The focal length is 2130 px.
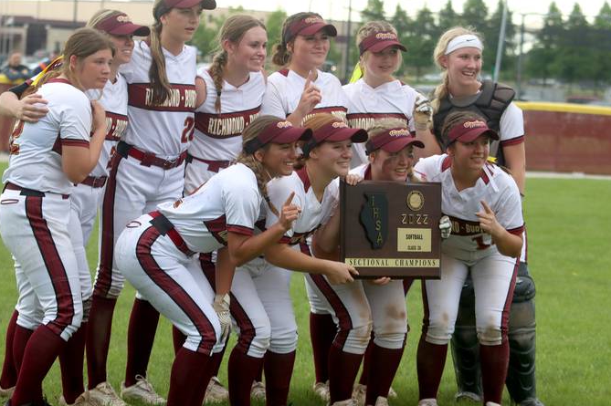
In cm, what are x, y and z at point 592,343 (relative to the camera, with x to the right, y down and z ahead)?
(216, 106, 1605)

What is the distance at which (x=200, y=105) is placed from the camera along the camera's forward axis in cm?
1255

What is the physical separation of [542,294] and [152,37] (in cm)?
840

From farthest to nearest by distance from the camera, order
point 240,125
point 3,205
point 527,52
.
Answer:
point 527,52 > point 240,125 > point 3,205

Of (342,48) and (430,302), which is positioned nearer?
(430,302)

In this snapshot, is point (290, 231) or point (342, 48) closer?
point (290, 231)

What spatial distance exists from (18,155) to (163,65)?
5.92 ft

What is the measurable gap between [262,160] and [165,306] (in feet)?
2.85

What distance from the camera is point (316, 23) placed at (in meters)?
12.7

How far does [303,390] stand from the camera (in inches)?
516

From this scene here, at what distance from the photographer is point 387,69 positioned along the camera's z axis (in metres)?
13.1

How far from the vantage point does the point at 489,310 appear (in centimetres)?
1170

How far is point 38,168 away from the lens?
10.5 metres

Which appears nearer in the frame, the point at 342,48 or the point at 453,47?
the point at 453,47

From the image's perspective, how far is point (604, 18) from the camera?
53.9m

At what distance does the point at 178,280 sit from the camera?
34.5 ft

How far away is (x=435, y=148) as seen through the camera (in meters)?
12.9

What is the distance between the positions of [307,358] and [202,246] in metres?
4.33

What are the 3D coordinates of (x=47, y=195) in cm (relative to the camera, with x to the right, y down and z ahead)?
(-128, -4, 1055)

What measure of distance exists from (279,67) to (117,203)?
176 centimetres

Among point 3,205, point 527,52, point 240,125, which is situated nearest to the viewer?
point 3,205

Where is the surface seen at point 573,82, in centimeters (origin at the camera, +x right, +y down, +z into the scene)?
(672, -303, 5359)

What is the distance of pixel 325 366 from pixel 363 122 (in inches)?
60.0
